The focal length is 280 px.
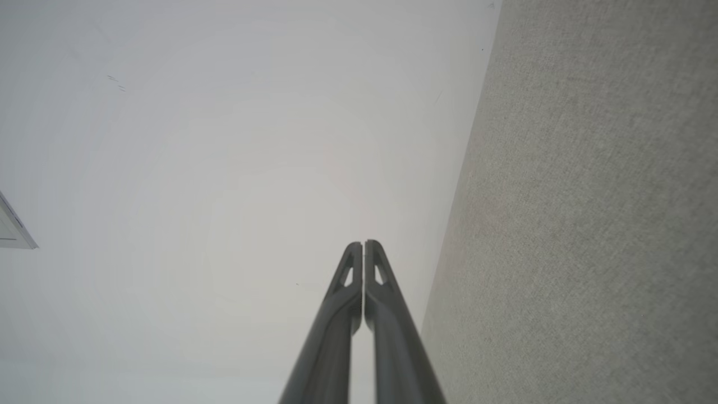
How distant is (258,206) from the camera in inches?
25.31

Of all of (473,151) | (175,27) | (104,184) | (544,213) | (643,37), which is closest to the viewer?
(643,37)

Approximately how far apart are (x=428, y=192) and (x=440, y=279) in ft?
0.745

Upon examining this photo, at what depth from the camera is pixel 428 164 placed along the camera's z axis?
1.997ft

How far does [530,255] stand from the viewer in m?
0.219

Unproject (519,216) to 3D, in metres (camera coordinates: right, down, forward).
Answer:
(0.141, 0.014, 0.238)

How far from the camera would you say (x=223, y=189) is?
2.030ft

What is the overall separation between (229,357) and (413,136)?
0.901 meters

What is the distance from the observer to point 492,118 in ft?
1.002

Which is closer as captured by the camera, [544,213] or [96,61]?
[544,213]

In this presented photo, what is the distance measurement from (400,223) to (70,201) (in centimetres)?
77.7

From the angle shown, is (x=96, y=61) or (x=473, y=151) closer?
(x=473, y=151)

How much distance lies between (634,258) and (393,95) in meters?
0.479

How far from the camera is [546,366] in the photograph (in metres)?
0.195

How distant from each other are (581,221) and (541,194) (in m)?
0.043

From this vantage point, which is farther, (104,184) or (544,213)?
(104,184)

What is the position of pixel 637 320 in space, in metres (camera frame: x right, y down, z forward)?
(0.143, 0.062, 0.133)

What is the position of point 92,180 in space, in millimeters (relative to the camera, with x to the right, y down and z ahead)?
(-596, -44, 598)

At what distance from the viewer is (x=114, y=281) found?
74.0 cm

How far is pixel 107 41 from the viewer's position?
471mm

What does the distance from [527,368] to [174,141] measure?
2.201ft

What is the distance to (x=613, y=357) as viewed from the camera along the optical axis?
0.145 meters

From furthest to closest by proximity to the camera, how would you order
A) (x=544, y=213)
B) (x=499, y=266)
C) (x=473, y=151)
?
(x=473, y=151), (x=499, y=266), (x=544, y=213)
